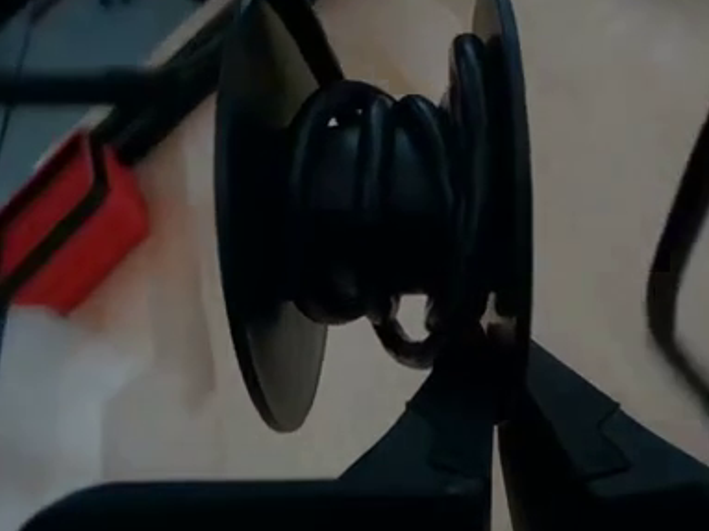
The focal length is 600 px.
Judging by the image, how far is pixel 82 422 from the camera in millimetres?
384

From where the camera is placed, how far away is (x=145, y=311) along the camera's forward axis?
403 millimetres

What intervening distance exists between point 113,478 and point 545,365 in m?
0.31

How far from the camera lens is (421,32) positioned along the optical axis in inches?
14.47

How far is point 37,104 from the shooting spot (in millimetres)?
493

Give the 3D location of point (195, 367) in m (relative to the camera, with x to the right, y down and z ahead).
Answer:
(-0.084, 0.055, 0.342)

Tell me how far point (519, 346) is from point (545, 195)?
0.18 m

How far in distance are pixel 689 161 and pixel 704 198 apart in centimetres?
1.5

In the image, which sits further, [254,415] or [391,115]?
[254,415]

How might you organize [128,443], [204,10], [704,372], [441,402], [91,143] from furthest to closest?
1. [204,10]
2. [91,143]
3. [128,443]
4. [704,372]
5. [441,402]

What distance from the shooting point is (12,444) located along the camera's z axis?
0.42m

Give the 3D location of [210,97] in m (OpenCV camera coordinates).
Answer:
(-0.116, -0.139, 0.512)

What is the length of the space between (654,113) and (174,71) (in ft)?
1.30

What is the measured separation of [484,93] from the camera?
3.76 inches

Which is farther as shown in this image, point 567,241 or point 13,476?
point 13,476

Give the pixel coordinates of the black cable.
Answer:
[369,195]

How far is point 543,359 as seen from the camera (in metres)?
0.09

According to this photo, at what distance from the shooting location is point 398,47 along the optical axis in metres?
0.37
